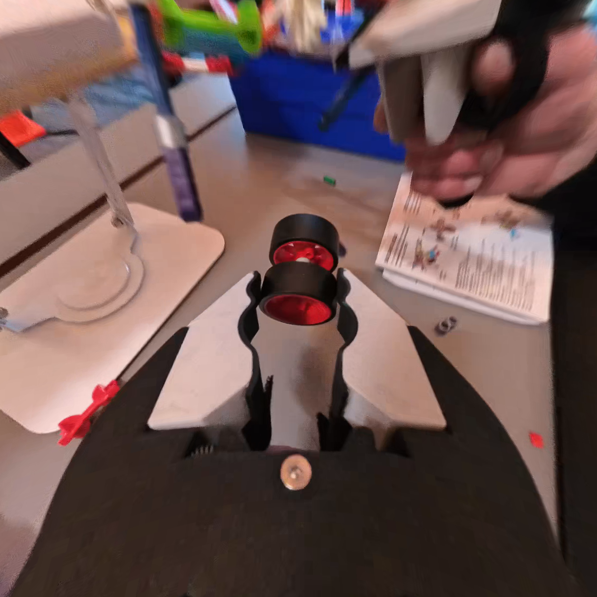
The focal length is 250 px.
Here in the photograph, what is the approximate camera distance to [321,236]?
0.129 m

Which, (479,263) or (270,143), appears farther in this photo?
(270,143)

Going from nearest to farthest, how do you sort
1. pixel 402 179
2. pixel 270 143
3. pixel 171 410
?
pixel 171 410
pixel 402 179
pixel 270 143

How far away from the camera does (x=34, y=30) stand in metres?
0.115

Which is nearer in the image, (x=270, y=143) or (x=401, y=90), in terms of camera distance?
(x=401, y=90)

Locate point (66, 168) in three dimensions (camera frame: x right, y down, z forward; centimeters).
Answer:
(-34.3, -19.1, 37.0)

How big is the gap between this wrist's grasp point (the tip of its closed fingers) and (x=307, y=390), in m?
0.098

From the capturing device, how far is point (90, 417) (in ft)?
0.608

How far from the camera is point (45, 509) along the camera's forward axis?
0.517 ft

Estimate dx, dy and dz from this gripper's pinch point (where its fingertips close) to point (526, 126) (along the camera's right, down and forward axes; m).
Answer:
(0.141, -0.091, 0.003)

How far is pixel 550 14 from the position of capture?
0.375ft

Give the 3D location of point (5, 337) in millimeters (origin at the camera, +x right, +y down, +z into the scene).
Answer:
(-257, 34, 220)

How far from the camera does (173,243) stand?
0.916 ft

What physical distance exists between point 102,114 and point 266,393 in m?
3.506

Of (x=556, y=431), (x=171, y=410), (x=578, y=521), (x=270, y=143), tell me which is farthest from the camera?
(x=270, y=143)

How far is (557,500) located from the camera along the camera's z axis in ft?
0.513

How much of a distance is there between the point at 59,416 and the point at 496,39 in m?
0.346

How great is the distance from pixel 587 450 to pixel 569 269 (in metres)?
0.161

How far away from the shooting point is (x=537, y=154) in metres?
0.173

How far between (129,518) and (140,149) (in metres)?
0.497

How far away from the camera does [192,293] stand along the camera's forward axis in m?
0.246

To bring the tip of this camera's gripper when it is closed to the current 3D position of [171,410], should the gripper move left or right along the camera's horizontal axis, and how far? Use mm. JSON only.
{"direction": "left", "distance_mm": 33}

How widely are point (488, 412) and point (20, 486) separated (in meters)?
0.268

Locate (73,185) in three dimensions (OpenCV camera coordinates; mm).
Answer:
(-313, -158, 348)

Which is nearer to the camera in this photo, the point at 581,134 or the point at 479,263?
the point at 581,134

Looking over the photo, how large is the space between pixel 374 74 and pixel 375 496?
0.388m

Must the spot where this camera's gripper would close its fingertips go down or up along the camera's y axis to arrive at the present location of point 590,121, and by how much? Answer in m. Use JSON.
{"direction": "up", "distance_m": 0.094}
